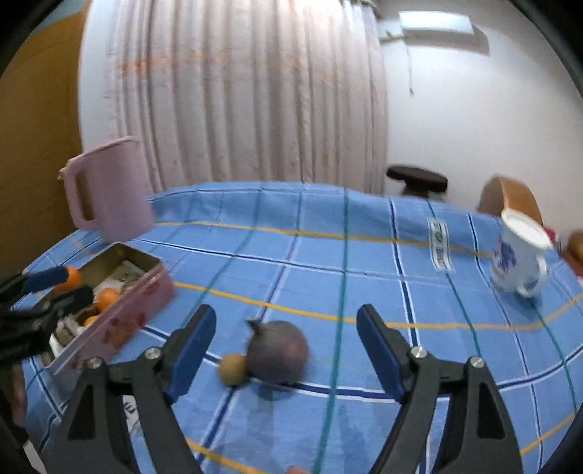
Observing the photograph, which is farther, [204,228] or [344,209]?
[204,228]

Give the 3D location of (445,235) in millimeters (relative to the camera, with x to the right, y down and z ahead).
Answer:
(254, -22, 285)

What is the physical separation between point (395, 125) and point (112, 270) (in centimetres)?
264.3

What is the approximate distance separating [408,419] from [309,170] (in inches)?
62.94

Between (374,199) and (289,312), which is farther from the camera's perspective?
(374,199)

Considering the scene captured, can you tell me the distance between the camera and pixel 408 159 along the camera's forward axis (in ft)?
6.712

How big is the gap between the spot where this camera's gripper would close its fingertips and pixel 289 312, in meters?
0.097

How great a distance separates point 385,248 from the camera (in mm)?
306

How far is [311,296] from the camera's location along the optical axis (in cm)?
24.0

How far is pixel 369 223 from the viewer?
0.328 metres

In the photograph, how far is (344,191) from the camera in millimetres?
364

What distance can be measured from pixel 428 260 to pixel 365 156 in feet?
6.568

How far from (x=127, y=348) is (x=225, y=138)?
1.182 m

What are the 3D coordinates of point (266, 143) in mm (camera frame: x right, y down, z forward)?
(-110, -659, 1269)

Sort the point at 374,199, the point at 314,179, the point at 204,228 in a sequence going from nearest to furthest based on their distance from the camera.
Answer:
1. the point at 374,199
2. the point at 204,228
3. the point at 314,179

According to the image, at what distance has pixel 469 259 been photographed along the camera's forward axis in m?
0.266

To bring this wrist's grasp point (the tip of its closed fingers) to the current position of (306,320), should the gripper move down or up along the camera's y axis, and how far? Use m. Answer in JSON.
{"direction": "down", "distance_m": 0.033}

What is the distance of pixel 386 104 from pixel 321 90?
1048 mm

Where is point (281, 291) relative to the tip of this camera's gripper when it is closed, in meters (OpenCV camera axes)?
(-0.004, 0.011, 0.121)

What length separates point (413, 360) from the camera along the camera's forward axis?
0.063m

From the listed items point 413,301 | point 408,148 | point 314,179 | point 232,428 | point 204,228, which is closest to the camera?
point 232,428

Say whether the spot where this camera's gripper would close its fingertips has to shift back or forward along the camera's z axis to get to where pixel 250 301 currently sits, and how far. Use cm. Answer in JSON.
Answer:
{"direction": "forward", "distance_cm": 10.8}

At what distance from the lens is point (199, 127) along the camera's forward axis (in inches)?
36.39

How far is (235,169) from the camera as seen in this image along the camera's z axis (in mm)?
1260

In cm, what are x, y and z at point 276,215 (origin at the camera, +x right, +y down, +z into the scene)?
(-1.5, -5.8, 38.1)

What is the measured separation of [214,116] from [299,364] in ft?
4.013

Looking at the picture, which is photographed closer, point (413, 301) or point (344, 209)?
point (413, 301)
